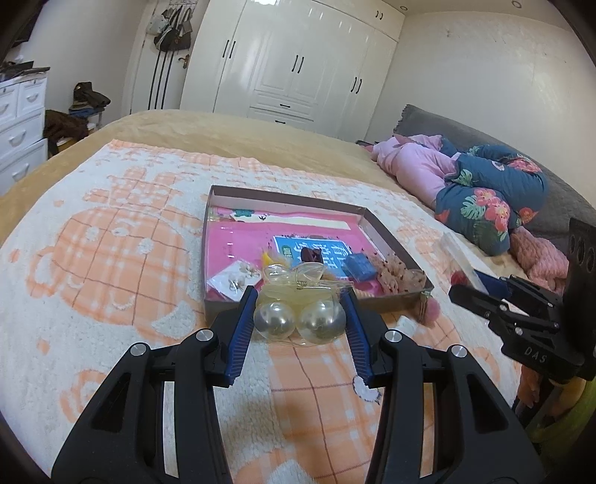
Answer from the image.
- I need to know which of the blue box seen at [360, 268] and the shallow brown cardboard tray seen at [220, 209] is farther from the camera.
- Farther: the shallow brown cardboard tray
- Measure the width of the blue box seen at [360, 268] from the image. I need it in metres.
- The blue box seen at [360, 268]: about 0.037 metres.
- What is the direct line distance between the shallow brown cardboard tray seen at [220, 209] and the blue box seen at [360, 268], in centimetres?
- Somewhere around 23.3 centimetres.
